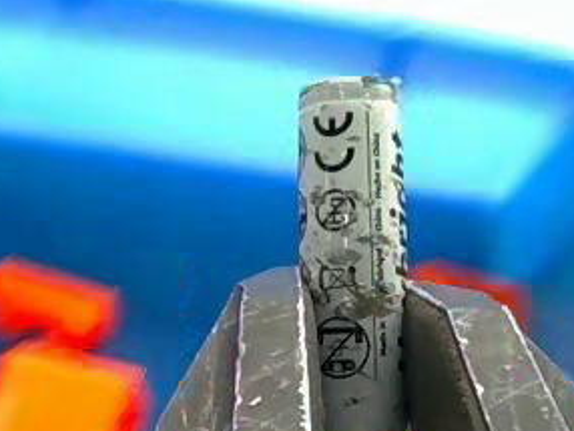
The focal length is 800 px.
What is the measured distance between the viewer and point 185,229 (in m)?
0.23

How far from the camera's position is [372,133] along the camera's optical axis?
10.4cm

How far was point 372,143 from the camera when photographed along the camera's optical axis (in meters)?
0.10

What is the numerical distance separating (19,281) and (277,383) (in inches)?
5.68

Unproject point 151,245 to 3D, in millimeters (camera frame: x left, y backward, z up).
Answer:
(38, -221, -9)

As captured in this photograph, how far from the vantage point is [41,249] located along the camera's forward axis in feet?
0.70

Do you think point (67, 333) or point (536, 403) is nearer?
point (536, 403)

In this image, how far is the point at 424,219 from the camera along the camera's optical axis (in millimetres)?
238

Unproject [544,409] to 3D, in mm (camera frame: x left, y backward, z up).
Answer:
(-23, -69, -17)

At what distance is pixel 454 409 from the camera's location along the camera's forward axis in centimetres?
7.4

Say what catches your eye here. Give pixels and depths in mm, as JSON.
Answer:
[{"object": "upright battery", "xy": [352, 203], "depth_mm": 101}]

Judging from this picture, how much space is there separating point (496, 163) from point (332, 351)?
14.5 cm

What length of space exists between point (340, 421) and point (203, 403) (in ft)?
0.09

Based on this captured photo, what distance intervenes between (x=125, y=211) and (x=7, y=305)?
43 millimetres

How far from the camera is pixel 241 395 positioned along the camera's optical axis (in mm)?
70

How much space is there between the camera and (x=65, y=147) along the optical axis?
228mm

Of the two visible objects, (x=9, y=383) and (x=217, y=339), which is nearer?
(x=217, y=339)

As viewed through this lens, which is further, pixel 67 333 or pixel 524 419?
pixel 67 333
